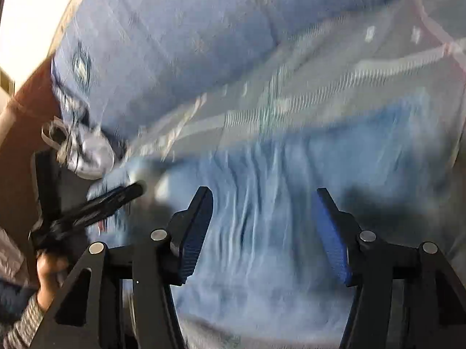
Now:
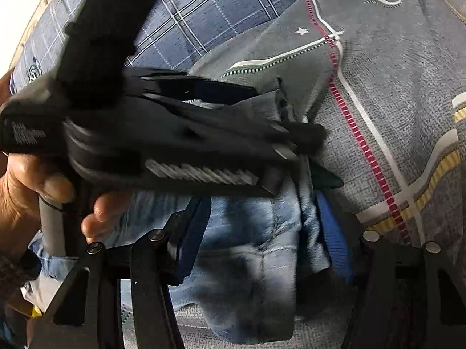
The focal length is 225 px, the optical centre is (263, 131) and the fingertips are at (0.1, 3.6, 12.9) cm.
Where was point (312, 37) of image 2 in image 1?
[427, 46]
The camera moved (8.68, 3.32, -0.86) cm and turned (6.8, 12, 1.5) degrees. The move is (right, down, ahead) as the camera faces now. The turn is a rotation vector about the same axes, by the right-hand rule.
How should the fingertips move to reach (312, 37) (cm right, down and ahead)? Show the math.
Match in image 1: (427, 46)
Lens distortion: too large to triangulate
Estimated depth ≈ 22.6 cm
Right of the camera ≈ 5.3 cm
Down from the camera ≈ -10.2 cm
Offset = (right, down, depth) − fingertips = (5.3, -10.2, 22.6) − (0.1, 3.6, 12.9) = (5.2, -13.8, 9.7) cm
Would closing now pinch that exact spot? no
